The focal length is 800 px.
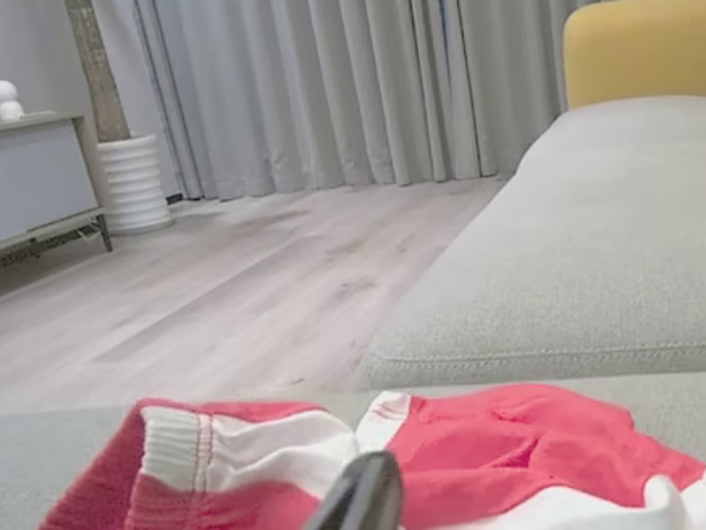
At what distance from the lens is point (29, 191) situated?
9.860 feet

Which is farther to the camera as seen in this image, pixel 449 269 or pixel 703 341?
pixel 449 269

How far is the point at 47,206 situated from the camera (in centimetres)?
308.2

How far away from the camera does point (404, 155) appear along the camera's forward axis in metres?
4.021

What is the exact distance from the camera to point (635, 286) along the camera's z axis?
0.679 meters

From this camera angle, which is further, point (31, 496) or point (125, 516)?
point (31, 496)

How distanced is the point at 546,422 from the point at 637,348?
284 millimetres

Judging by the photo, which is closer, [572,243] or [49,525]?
[49,525]

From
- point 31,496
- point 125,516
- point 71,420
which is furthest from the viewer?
point 71,420

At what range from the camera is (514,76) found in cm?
376.8

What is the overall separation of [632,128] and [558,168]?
58.1 cm

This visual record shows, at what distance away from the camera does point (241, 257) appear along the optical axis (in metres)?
2.903

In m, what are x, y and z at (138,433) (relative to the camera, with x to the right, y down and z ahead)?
(-0.057, 0.046, 0.230)

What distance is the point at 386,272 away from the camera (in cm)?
237.7

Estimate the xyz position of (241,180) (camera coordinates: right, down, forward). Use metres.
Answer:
(-0.525, -0.402, 4.340)

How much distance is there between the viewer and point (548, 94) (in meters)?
3.731

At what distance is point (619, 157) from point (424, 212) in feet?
6.230

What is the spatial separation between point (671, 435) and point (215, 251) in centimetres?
278.7

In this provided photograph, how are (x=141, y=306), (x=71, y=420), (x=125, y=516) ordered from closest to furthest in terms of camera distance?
(x=125, y=516), (x=71, y=420), (x=141, y=306)

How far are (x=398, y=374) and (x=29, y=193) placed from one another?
257.3cm

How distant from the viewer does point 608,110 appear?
234.3 centimetres

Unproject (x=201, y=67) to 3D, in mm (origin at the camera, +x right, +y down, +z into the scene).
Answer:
(-677, -908, 4245)

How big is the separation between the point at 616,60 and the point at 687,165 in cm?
170.1
